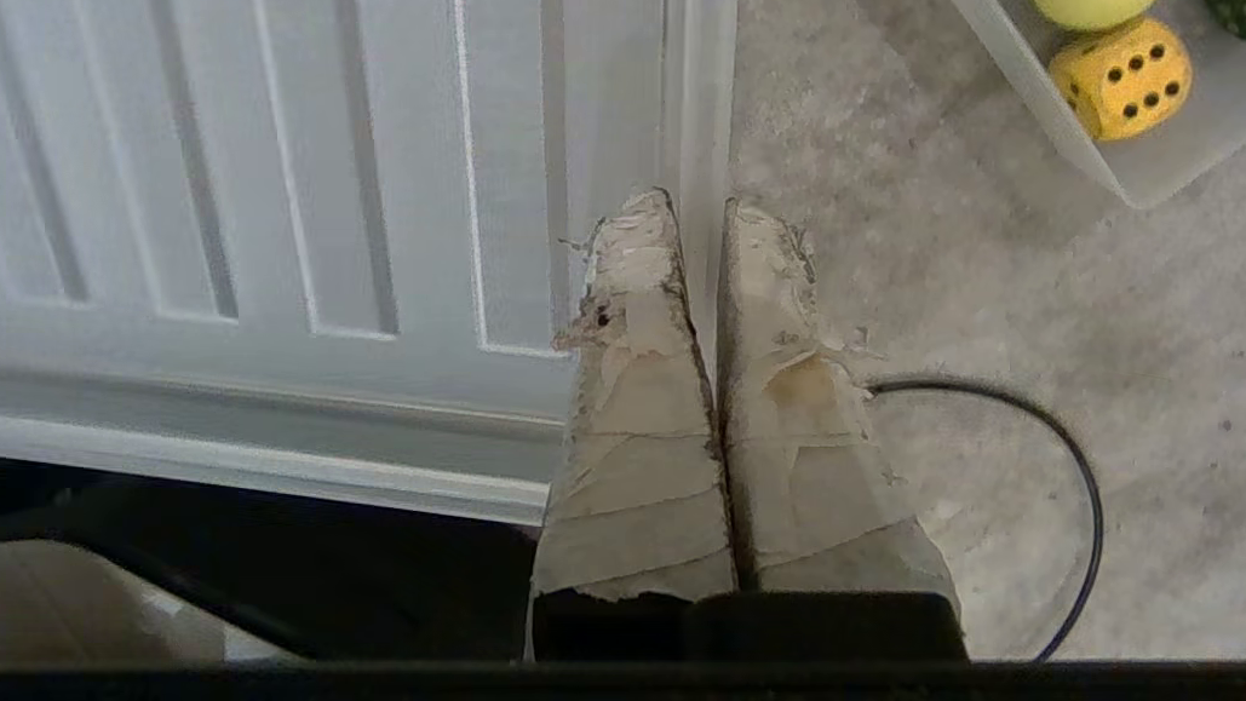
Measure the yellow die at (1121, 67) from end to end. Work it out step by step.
Actual size ≈ 5.3 cm
Edges: (1102, 34), (1154, 124)
Apparent size = √((1154 − 1102)² + (124 − 34)²) = 104 px
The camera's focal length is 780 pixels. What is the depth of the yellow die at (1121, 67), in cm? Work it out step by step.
Distance = focal length × actual size / apparent size = 780 × 5.3 / 104 = 39.8 cm
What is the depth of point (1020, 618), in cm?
53.6
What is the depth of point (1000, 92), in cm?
44.2
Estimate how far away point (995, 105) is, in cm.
44.3
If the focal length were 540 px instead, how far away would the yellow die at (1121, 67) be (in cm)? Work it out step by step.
Distance = focal length × actual size / apparent size = 540 × 5.3 / 104 = 27.5 cm
